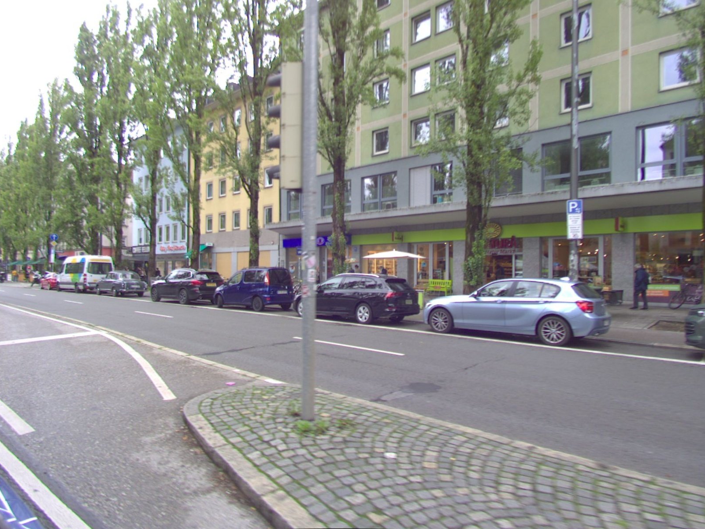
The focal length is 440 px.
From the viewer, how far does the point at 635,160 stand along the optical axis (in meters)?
17.8

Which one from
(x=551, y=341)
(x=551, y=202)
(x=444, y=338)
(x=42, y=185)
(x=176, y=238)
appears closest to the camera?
(x=551, y=341)

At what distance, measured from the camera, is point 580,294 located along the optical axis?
9313 mm

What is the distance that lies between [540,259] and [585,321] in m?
11.9

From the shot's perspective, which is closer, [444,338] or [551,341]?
[551,341]

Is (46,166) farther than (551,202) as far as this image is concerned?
Yes

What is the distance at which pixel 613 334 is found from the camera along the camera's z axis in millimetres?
10095

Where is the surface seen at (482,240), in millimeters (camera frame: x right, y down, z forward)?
(4741, -837, 16231)

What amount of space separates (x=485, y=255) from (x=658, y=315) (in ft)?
19.3

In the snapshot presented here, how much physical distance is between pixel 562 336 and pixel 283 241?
24995 mm

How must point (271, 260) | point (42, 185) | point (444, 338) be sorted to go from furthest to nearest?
1. point (42, 185)
2. point (271, 260)
3. point (444, 338)

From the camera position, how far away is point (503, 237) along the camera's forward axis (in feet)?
70.0

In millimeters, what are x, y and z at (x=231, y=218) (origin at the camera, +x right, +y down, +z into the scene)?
(-10473, -3855, 37610)

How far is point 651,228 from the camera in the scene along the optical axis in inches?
685

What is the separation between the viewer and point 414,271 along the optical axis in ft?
82.2

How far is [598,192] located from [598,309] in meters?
9.62

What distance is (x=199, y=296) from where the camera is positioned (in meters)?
19.6

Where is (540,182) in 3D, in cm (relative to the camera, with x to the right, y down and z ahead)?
(857, -363, 2027)

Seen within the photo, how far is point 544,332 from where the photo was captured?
9.43 meters

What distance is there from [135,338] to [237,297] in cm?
806

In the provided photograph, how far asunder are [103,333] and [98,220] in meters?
33.6

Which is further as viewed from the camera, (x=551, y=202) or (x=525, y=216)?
(x=525, y=216)

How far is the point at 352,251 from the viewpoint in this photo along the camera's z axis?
2798 centimetres
